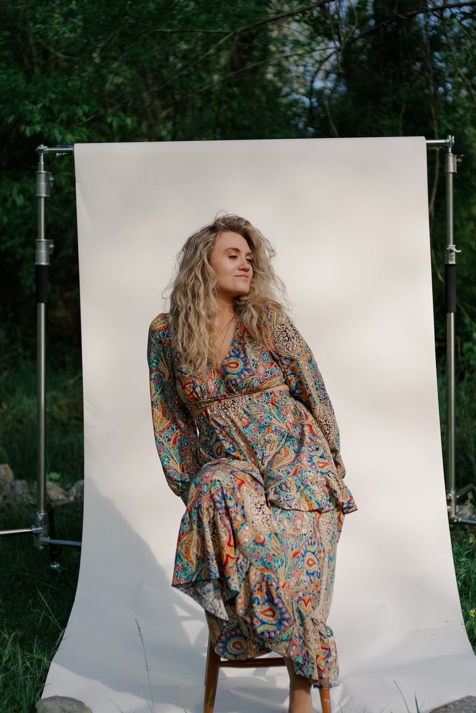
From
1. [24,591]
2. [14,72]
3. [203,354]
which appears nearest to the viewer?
[203,354]

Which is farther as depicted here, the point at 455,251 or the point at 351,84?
the point at 351,84

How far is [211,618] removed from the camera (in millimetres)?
2215

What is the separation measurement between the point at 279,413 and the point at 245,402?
10 cm

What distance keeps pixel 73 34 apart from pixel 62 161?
29.4 inches

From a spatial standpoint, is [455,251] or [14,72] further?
[14,72]

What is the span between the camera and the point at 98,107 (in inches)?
202

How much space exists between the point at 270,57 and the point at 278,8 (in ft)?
0.90

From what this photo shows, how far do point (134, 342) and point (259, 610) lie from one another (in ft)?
5.06

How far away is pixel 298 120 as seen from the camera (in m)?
5.40

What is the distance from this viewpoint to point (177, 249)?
11.5 feet

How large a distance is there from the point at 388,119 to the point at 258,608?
376 cm

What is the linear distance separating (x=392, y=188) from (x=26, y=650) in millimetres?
2040

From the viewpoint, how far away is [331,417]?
2490 mm

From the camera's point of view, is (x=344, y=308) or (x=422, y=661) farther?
(x=344, y=308)

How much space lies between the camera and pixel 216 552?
6.92 feet

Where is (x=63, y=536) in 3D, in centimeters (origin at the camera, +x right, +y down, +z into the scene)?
(-73, 75, 380)

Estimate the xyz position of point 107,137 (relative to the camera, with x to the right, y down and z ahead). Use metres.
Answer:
(-0.79, -1.33, 5.52)

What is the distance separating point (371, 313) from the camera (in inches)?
135

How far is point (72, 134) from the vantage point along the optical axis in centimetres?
508

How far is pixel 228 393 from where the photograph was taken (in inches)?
95.6

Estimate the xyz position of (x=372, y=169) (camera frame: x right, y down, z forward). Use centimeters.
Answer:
(50, -70, 336)

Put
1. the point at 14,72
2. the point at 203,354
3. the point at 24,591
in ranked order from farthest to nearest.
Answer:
1. the point at 14,72
2. the point at 24,591
3. the point at 203,354
